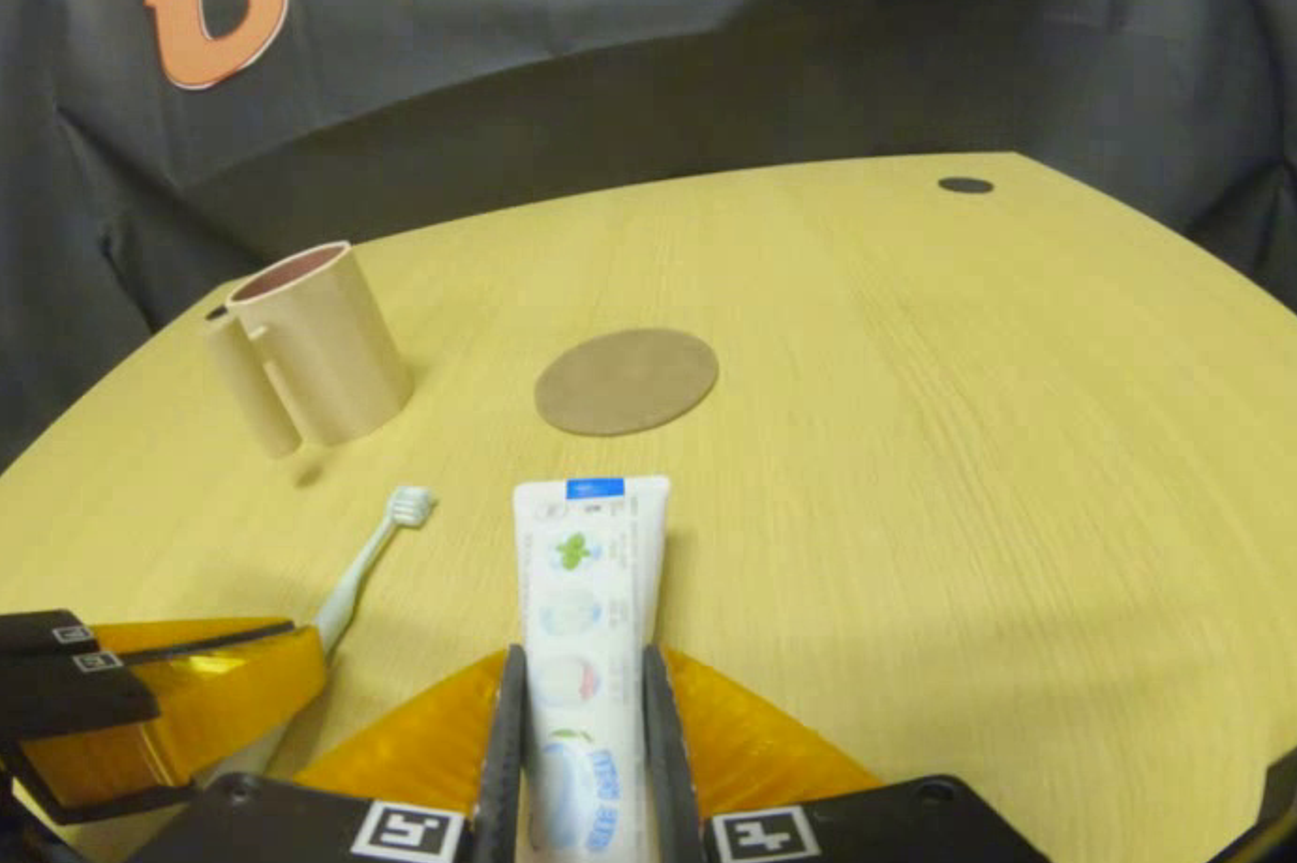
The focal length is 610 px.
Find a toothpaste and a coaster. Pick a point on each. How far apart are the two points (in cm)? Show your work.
Toothpaste: at (586, 608), depth ≈ 13.5 cm
Coaster: at (625, 381), depth ≈ 29.6 cm
Gap across the image ≈ 6.8 cm
Depth gap = 29.6 - 13.5 = 16.1 cm
Straight-line distance = sqrt(gap across the image^2 + depth gap^2) = sqrt(6.8^2 + 16.1^2) = 17.5 cm
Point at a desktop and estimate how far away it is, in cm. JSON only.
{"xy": [988, 494], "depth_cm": 17.5}
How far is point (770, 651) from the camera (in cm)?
15.3
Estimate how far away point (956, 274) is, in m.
0.312
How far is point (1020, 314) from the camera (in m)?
0.261
